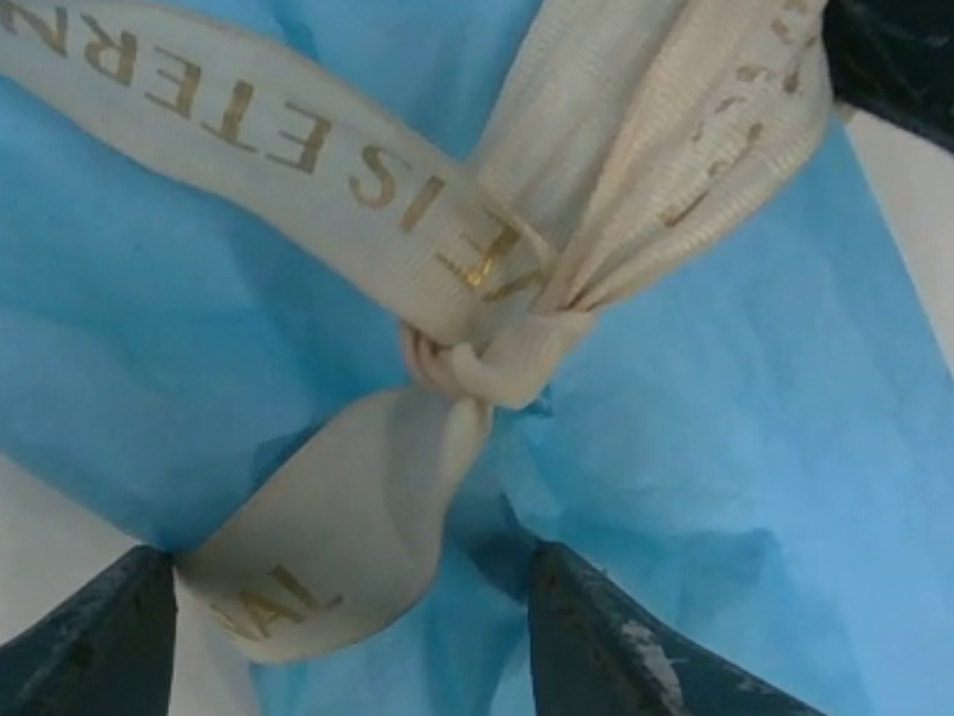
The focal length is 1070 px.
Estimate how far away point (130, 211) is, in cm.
15.4
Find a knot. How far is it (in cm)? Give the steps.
Position in the image: (501, 372)
Edges: (412, 375), (565, 356)
Span in the image = sqrt((565 - 412)^2 + (375 - 356)^2) = 154 px
Actual span: about 1.9 cm
Distance from the camera = focal length * actual span / span in the image = 1070 * 1.9 / 154 = 13.2 cm
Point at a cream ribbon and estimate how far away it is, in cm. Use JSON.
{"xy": [670, 97], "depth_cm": 12.6}
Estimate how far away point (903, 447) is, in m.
0.189
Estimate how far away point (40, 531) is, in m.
0.176
